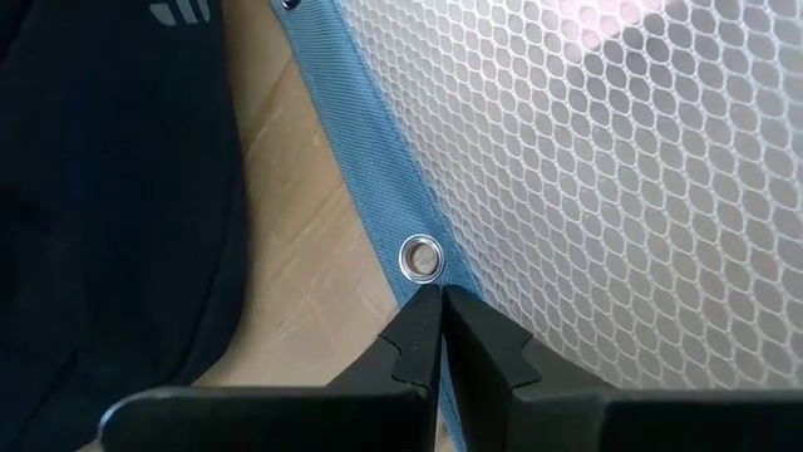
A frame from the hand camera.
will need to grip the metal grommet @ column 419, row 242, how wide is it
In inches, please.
Close to 0.5 inches.

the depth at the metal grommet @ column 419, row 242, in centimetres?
I'd estimate 11.2 centimetres.

